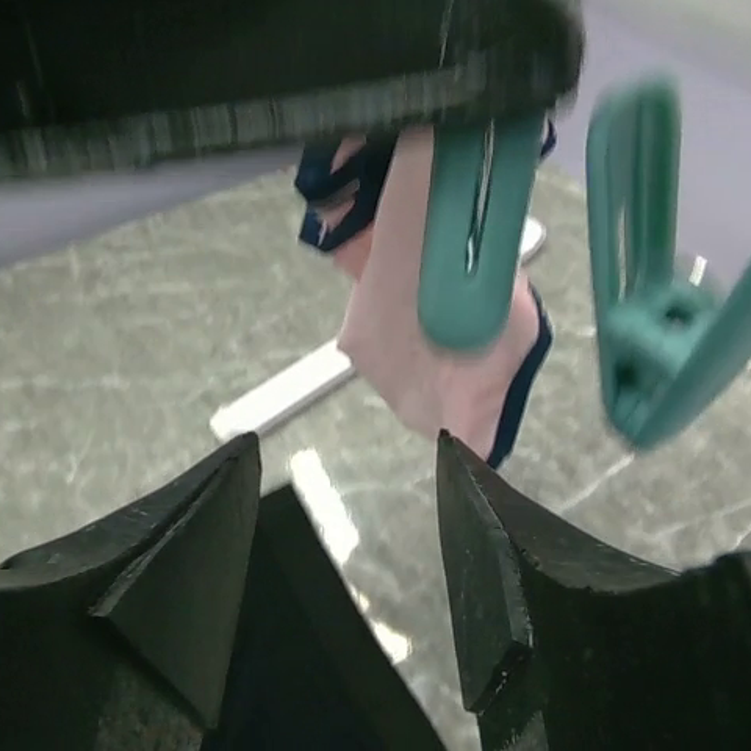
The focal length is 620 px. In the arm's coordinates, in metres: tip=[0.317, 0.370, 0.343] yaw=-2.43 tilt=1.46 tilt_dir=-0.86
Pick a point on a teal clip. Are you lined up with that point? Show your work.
Teal clip: at (482, 165)
Going straight down, the gripper lands at: (345, 448)
Error right in the picture ≈ 0.023 m
Error up in the picture ≈ 0.007 m
Picture right, in the arm's axes = (cos(yaw), sin(yaw)) = (cos(-2.43), sin(-2.43)) = (-0.757, -0.653)
Picture up, in the arm's axes = (-sin(yaw), cos(yaw)) = (0.653, -0.757)
Move = error right × picture right + error up × picture up = 0.023 × (-0.757, -0.653) + 0.007 × (0.653, -0.757) = (-0.013, -0.020) m
New position = tip + move = (0.317, 0.370) + (-0.013, -0.020) = (0.304, 0.350) m
Length of the move = √((-0.013)² + (-0.020)²) = 0.024 m
Lined up (within 0.02 m)? 0.024 ≥ 0.02, so no
